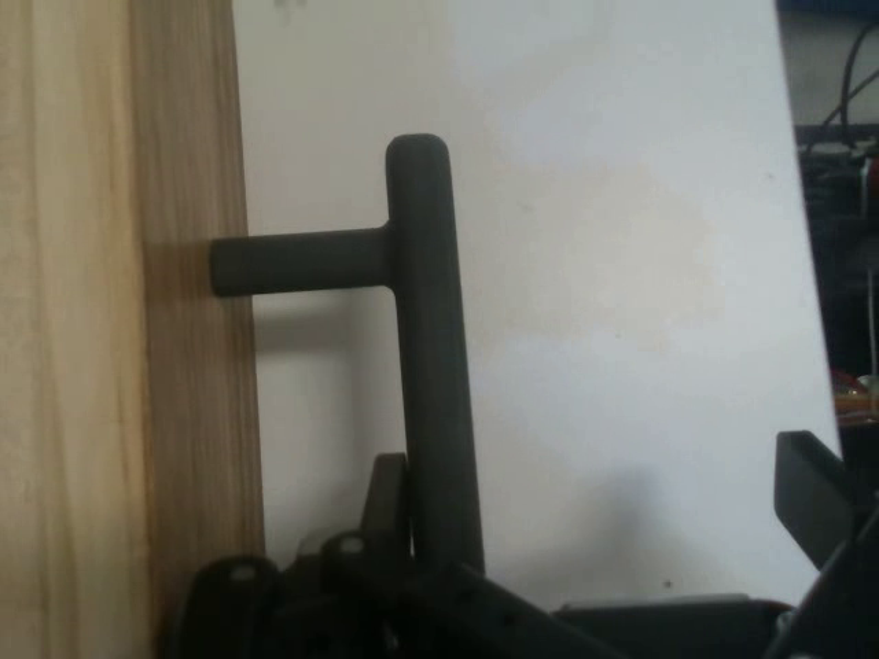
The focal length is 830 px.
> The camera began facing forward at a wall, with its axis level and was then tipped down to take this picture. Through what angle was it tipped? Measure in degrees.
83 deg.
